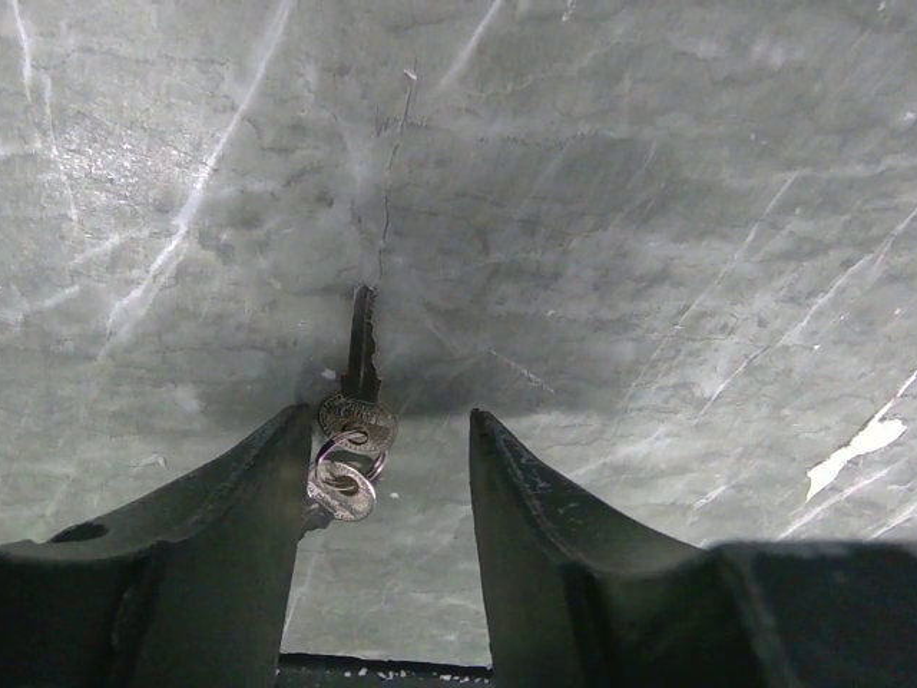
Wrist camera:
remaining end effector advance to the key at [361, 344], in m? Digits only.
0.009

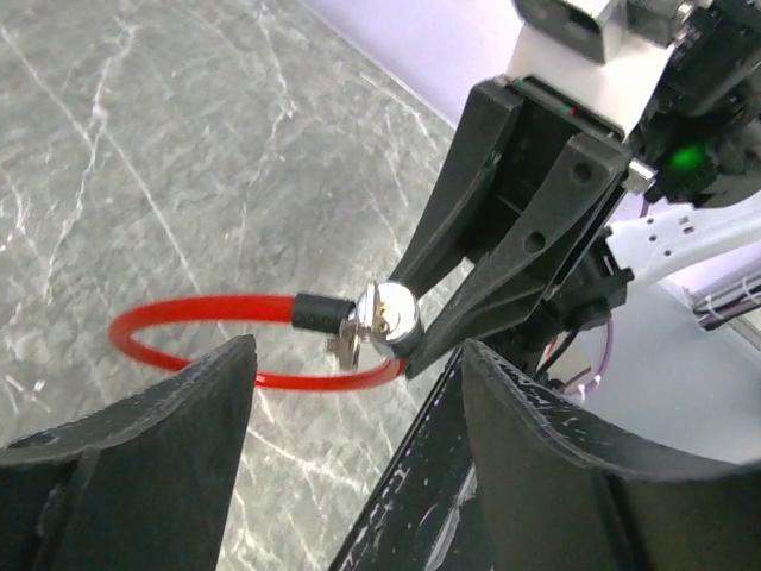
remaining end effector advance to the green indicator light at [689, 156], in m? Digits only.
0.161

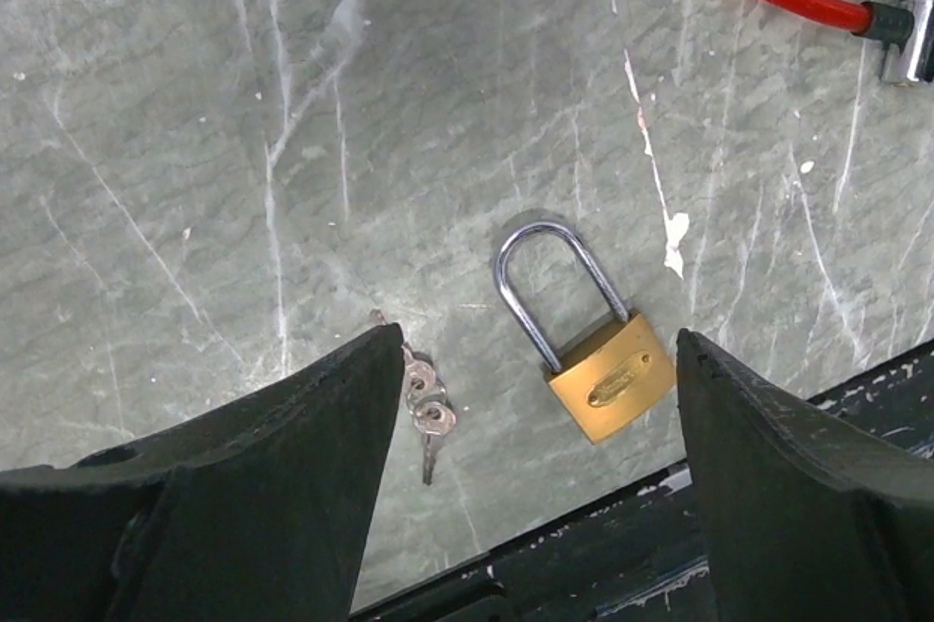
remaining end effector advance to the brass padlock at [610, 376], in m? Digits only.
0.077

